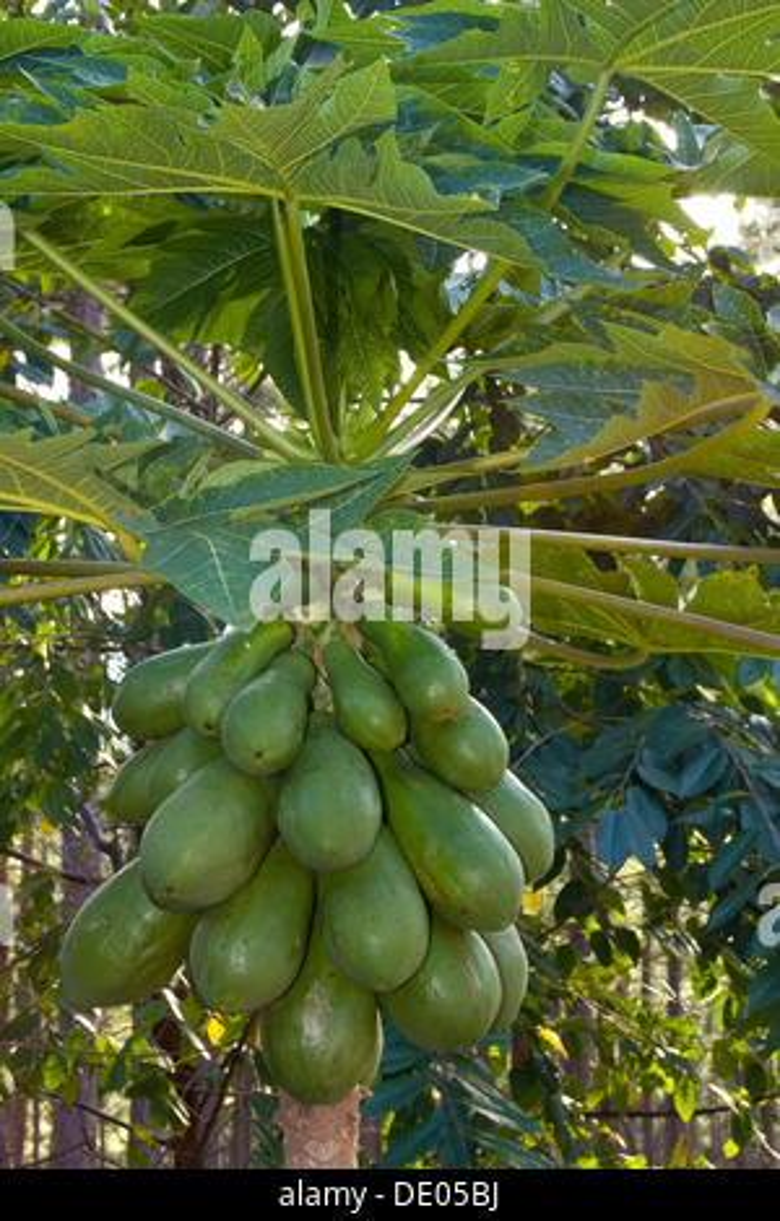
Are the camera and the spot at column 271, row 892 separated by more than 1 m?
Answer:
yes
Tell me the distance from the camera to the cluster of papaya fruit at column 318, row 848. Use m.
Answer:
1.81
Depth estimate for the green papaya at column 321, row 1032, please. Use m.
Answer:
1.83
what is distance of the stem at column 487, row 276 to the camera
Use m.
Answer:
2.12
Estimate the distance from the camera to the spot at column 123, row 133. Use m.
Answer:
1.85
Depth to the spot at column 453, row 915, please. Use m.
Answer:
1.89
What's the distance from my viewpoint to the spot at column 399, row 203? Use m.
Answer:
1.90
